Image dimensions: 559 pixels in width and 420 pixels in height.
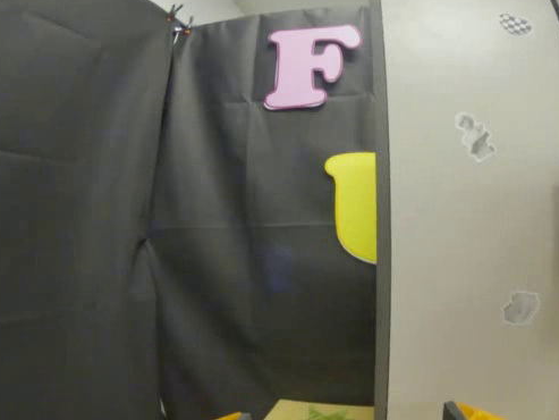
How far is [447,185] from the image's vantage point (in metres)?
0.387

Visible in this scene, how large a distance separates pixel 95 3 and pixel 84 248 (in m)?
0.814

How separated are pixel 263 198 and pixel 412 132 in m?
0.619

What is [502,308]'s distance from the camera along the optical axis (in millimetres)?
352

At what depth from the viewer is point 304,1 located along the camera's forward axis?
2.515m

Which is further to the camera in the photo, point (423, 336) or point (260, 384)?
point (260, 384)

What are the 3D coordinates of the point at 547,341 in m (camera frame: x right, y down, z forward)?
(0.320, 0.180, 0.324)

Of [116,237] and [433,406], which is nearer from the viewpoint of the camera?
[433,406]

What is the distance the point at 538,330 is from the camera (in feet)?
1.086

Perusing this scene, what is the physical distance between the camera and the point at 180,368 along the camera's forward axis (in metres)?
0.975

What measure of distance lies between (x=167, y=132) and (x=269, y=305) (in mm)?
658

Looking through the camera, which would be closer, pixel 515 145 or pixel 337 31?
pixel 515 145

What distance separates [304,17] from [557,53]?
3.038 feet

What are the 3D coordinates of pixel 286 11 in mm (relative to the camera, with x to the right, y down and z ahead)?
(-9, -779, 1088)

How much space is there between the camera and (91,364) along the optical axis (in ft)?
2.347

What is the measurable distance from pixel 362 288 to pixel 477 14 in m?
0.749

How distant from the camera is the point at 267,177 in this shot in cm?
99.4

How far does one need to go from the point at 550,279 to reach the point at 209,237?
84.2 centimetres

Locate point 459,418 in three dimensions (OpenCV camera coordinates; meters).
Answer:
(0.069, 0.096, 0.110)

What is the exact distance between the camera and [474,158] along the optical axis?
1.238 ft

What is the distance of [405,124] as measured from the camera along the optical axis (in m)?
0.409
